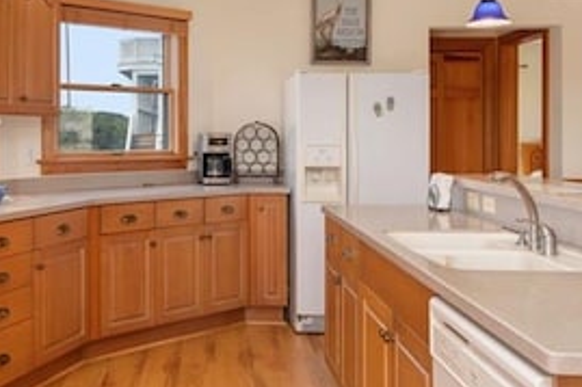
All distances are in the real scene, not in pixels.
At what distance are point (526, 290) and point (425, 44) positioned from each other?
338 centimetres

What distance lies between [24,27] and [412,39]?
9.12 feet

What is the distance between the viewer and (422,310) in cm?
189

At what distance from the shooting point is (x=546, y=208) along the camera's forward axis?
2429mm

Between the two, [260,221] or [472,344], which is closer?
[472,344]

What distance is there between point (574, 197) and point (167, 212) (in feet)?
7.14

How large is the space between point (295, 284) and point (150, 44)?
1.85 m

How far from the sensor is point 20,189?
3.52m

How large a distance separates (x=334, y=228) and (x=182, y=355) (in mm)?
1232

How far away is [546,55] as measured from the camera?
16.6 feet

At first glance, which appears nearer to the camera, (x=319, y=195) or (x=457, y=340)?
(x=457, y=340)

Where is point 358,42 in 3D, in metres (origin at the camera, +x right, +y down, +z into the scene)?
(0.46, -1.10, 4.70)

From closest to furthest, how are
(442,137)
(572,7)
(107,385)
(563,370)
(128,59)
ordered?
(563,370) < (107,385) < (128,59) < (572,7) < (442,137)

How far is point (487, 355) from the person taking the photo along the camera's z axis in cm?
148

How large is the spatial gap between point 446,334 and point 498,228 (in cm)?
114

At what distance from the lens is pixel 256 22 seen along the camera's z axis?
456 cm

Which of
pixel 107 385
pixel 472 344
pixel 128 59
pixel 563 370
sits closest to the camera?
pixel 563 370

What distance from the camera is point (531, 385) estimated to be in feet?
4.26

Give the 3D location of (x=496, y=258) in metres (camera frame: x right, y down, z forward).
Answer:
(0.65, 0.20, 2.32)

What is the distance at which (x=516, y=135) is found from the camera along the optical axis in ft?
18.7

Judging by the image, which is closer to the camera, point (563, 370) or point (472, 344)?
point (563, 370)

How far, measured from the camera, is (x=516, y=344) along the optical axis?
136cm

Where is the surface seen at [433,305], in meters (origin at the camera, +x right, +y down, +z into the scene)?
(0.34, 0.27, 1.78)
